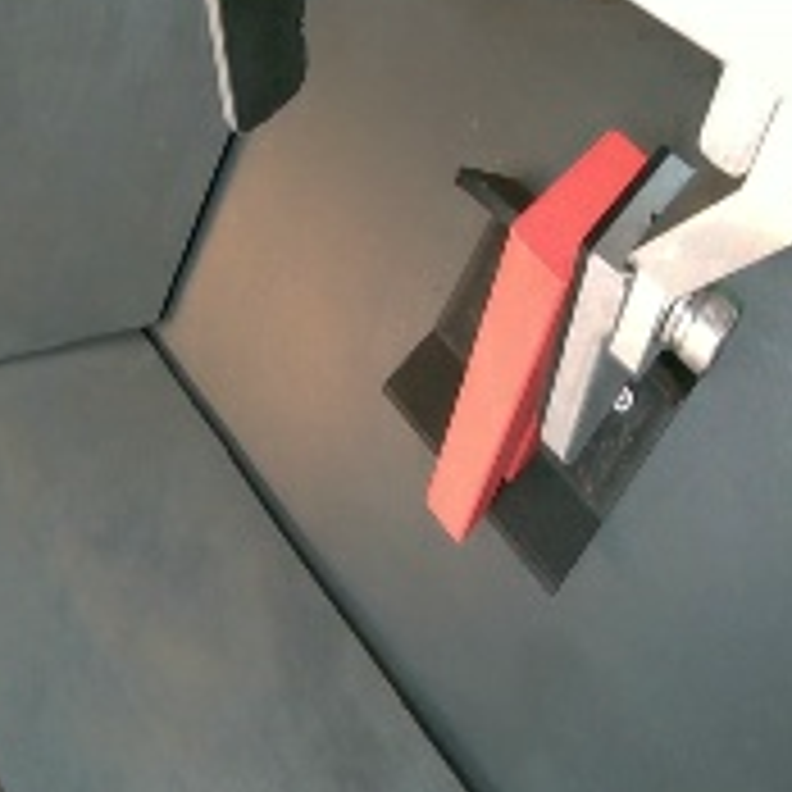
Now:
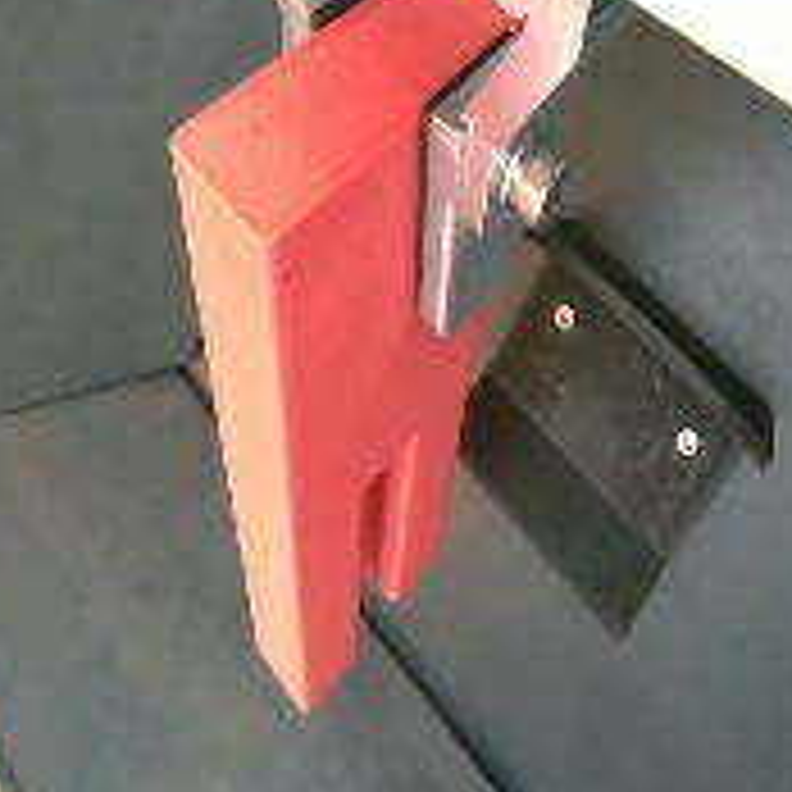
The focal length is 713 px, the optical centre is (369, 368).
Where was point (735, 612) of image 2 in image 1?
[668, 571]
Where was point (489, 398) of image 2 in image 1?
[433, 354]
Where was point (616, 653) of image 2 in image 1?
[548, 608]
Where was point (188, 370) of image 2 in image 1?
[156, 334]
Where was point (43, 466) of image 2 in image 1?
[10, 419]
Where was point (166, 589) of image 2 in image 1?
[122, 541]
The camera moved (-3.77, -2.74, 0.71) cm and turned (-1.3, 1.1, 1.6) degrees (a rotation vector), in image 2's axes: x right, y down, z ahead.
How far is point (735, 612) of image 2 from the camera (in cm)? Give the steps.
Match in image 1: (668, 571)
Lens distortion: small, but non-square pixels can throw off triangulation
Depth by eye ≈ 35.5 cm
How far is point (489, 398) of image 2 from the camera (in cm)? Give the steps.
Match in image 1: (433, 354)
Lens distortion: small
Corrected for the turn = (433, 354) rotated by (1.3, -1.1, -1.6) degrees = (419, 336)
Disparity in x = 419 - 489 = -70 px
Pixels from centre = 419 - 369 = 50 px
Depth = (focal length * move right - pixels from centre * move ahead) / disparity = (713 * (-3.77) - 50 * 0.71) / (-70) = (-2688.01 - 35.5) / (-70) = -2723.51 / (-70) = 38.9 cm
